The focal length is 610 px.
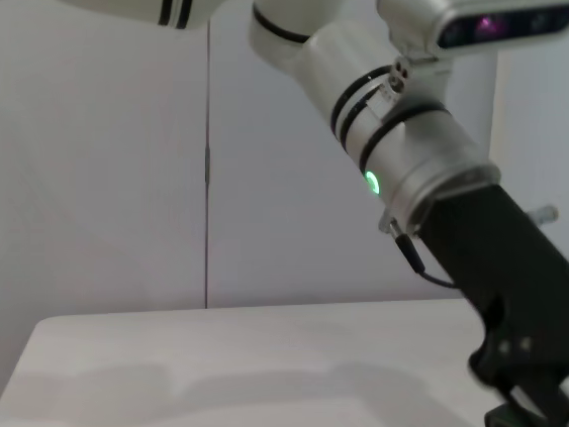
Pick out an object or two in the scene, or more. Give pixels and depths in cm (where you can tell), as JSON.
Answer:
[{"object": "white table", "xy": [198, 390], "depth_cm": 51.8}, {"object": "pale wall", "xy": [98, 166], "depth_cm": 68.3}, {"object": "green light", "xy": [372, 183]}]

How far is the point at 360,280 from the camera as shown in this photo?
796 millimetres

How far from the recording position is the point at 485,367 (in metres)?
0.30

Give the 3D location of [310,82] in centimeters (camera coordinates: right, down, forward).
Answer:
(1.7, -8.5, 39.6)

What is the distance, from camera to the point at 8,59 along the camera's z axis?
0.64m

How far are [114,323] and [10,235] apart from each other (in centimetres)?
14.9

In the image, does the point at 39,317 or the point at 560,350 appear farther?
the point at 39,317

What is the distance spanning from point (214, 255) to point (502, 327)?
0.47m

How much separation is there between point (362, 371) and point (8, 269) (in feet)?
1.30

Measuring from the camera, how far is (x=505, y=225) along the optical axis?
325mm

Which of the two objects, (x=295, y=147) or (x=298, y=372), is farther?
(x=295, y=147)

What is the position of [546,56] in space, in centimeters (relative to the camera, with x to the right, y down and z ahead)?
(30.2, -18.2, 71.5)

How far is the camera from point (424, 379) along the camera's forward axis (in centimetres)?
56.9

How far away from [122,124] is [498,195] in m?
0.47

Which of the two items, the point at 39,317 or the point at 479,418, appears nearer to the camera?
the point at 479,418

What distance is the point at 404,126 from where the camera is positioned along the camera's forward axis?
35.0 centimetres

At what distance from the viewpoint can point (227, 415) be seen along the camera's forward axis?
0.48m

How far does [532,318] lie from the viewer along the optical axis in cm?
30.0
